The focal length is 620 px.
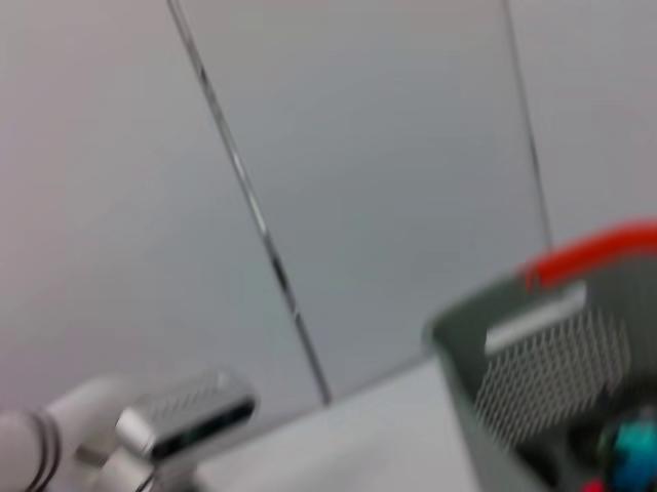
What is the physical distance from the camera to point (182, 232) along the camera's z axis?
0.725m

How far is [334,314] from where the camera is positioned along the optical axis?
0.803 m

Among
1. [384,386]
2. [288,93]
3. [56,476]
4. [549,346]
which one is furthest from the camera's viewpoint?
[384,386]

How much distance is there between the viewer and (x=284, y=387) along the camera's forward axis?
82.0 centimetres

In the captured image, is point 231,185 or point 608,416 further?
point 231,185

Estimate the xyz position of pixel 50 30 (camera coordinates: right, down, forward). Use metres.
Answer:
(-0.284, -0.218, 0.627)

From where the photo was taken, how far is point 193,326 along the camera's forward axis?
0.766m

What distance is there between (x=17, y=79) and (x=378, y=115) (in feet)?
1.261

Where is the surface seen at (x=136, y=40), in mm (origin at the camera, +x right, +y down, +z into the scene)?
(-205, -215, 647)

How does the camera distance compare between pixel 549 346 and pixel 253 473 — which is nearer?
pixel 549 346

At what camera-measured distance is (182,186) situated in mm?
708

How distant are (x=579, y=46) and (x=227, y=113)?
0.377 metres

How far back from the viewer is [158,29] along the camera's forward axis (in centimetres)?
64.9

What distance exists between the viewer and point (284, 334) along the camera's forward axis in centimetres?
79.7

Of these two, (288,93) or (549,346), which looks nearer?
(549,346)

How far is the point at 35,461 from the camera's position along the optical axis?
0.428 metres

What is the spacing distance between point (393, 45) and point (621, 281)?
0.352 m

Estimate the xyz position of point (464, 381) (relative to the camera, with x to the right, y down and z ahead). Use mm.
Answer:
(121, 125, 583)

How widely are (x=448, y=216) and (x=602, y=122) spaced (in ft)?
0.708

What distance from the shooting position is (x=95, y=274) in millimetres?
718

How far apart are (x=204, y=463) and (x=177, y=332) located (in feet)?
0.562

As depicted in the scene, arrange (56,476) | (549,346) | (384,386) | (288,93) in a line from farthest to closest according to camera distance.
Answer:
(384,386)
(288,93)
(549,346)
(56,476)

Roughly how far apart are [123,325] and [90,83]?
0.280 m
